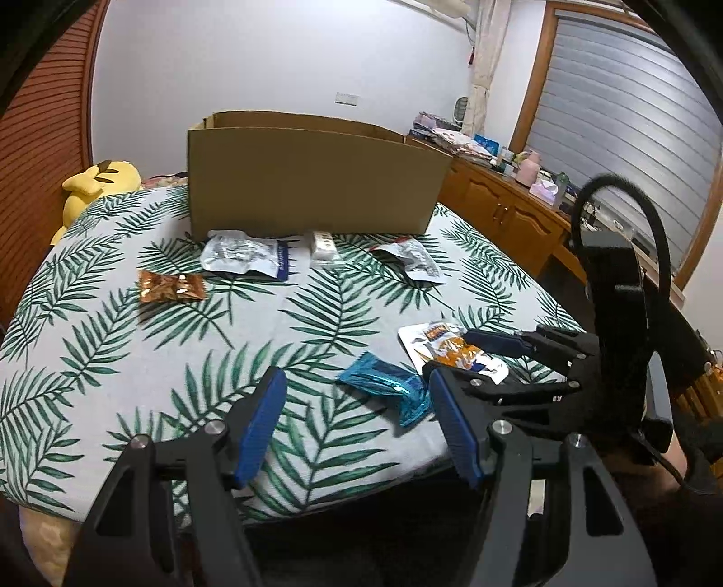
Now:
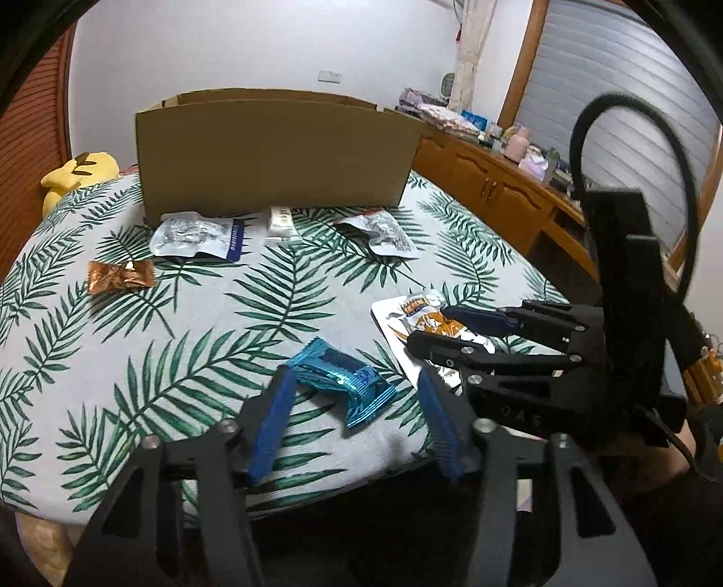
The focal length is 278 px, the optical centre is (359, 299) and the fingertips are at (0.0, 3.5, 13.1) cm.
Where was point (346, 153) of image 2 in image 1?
[382, 185]
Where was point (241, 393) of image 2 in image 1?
[304, 399]
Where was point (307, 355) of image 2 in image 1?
[361, 366]
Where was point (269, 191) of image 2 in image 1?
[307, 215]
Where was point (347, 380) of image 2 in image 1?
[402, 386]
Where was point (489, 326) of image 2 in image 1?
[505, 348]
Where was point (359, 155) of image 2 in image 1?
[393, 187]
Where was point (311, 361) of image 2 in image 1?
[366, 371]
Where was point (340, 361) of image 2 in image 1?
[391, 371]
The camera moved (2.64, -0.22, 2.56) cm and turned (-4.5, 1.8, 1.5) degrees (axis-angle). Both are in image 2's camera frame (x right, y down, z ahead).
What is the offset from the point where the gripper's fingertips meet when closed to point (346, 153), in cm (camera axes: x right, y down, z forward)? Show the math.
Match in image 1: (382, 185)
Lens distortion: too large to triangulate
Depth ≈ 25.2 cm
Right of the camera ≈ -1.3 cm
Down from the camera ≈ -14.8 cm
From the fingertips = (right, down, depth) - fingertips = (-1.3, -14.8, 25.2) - (0.0, 3.5, 13.1) = (-1.3, -18.3, 12.1) cm
Would closing now pinch that exact spot? no
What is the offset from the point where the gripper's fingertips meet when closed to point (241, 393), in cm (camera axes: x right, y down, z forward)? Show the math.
Match in image 1: (304, 399)
Lens distortion: too large to triangulate
Depth ≈ 13.3 cm
Right of the camera ≈ -6.3 cm
Down from the camera ≈ 5.0 cm
From the fingertips = (right, down, depth) - fingertips = (-6.3, 5.0, 13.3) - (0.0, 3.5, 13.1) = (-6.3, 1.5, 0.2) cm
Would closing now pinch that exact spot? no
